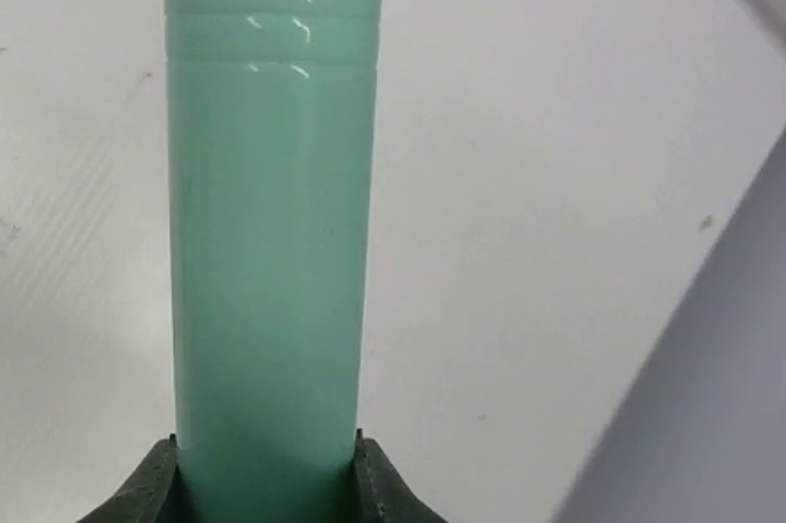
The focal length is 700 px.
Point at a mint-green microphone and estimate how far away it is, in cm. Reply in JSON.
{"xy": [270, 8], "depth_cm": 9.2}
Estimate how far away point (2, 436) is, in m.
0.331
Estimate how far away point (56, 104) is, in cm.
32.4
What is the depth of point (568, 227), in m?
0.414
